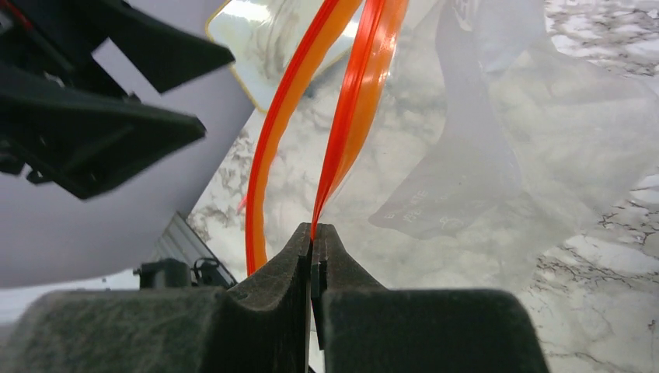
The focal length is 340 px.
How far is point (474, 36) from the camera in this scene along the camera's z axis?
19.15 inches

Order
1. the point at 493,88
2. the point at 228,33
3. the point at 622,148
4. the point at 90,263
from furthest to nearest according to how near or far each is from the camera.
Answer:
the point at 90,263, the point at 228,33, the point at 493,88, the point at 622,148

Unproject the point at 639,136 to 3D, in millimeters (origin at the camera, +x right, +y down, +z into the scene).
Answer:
(305, -52, 330)

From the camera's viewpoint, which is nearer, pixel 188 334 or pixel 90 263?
pixel 188 334

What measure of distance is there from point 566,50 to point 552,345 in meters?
0.336

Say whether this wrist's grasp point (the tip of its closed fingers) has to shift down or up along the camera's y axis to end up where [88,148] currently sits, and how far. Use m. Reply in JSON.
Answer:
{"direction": "up", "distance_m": 0.040}

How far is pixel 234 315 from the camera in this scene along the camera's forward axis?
3.4 centimetres

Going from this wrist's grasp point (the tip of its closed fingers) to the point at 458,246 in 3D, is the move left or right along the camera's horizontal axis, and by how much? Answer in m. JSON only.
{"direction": "right", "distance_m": 0.153}

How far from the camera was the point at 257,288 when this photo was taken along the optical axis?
0.077 m

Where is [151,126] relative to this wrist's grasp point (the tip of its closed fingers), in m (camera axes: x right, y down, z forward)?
(-0.090, -0.052, 0.031)

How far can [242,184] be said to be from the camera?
0.666 metres

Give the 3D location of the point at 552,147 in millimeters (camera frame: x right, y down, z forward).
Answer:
(245, -46, 372)

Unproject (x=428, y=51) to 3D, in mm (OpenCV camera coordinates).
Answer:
(151, -215, 526)

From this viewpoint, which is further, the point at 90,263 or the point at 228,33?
the point at 90,263

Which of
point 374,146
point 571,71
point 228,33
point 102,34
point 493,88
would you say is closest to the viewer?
point 102,34

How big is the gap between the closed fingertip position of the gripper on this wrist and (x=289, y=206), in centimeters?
42.6

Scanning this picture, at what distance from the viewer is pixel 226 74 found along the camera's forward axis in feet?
2.321

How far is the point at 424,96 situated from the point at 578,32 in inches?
7.65

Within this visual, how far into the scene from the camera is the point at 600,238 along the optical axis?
1.040 feet

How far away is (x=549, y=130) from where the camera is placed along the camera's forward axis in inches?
14.95

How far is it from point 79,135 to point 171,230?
0.633m

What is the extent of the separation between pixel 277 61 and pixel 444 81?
12.31 inches

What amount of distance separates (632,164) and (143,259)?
85.6 centimetres

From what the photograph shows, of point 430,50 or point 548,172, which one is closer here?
point 548,172

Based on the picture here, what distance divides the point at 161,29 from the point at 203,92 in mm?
489

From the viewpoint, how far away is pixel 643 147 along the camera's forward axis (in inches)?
12.80

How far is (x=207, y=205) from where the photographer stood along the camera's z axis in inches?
27.99
